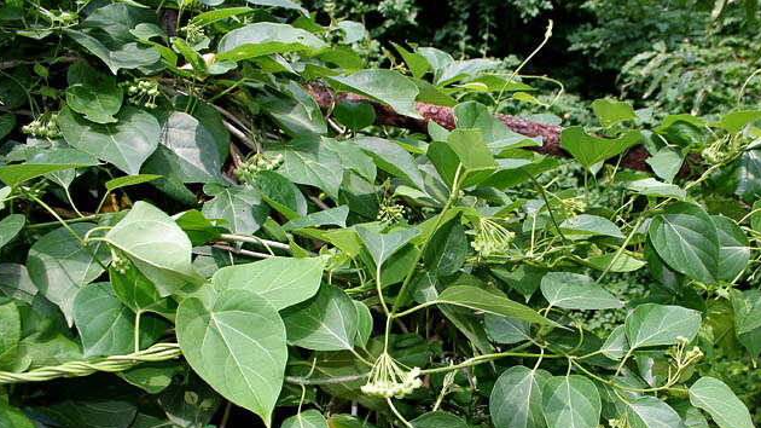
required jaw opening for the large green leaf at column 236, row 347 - 10.2 centimetres
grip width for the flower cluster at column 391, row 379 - 4.6 centimetres
